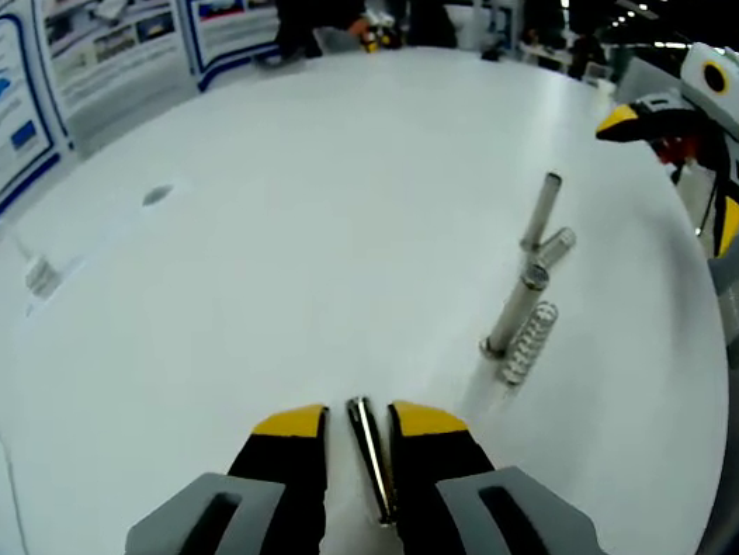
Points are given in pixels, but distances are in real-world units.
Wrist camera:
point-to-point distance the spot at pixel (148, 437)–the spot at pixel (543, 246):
269 mm
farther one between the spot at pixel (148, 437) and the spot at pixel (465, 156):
the spot at pixel (465, 156)
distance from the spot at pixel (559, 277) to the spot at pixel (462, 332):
86 mm
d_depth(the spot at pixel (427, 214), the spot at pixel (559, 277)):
45 mm
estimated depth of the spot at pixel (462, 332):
151 mm
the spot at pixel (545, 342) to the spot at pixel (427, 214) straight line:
124 mm
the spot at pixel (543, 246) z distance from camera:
182 mm
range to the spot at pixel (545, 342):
141 mm
